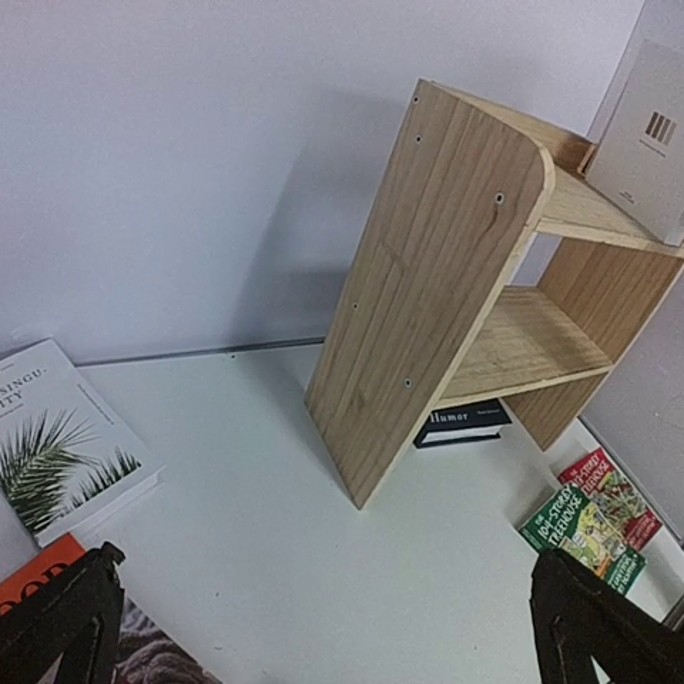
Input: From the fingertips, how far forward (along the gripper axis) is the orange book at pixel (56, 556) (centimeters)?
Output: 20.2cm.
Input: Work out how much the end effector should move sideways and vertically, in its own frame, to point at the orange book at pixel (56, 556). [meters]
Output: Left by 0.274m, then down by 0.282m.
